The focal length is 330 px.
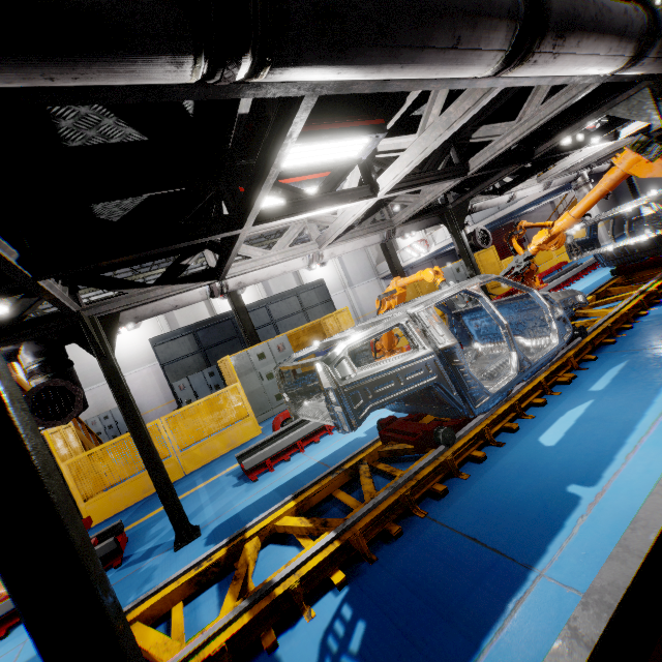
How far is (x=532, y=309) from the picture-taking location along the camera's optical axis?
5.03 meters

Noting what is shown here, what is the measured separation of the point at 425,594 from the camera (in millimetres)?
2391

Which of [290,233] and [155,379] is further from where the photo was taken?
[155,379]

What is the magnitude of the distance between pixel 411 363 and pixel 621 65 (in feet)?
11.3

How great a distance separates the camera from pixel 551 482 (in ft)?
9.61

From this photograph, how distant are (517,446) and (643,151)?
3.16m

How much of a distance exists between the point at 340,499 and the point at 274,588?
135 cm

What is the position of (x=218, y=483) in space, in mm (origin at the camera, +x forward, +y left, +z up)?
(6406, 2172, -2953)

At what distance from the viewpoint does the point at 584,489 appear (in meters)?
2.71

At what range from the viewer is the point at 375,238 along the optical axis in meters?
7.27

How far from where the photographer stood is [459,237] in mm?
8039

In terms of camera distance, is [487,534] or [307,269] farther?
[307,269]

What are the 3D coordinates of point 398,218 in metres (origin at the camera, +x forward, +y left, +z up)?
(7.16, -1.46, 2.43)

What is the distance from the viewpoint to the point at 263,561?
3.53 meters

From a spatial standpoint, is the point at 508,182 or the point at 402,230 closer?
the point at 402,230

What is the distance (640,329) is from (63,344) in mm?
8794

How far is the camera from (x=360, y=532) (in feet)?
9.91

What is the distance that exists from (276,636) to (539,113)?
645 cm

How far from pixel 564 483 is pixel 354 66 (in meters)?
3.47

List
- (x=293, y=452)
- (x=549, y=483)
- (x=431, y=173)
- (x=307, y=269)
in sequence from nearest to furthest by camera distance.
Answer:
(x=549, y=483) < (x=431, y=173) < (x=293, y=452) < (x=307, y=269)

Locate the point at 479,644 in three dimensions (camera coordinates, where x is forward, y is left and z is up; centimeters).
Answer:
(194, -87, -184)

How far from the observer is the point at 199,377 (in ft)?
51.5

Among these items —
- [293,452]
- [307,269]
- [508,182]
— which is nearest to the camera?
[293,452]
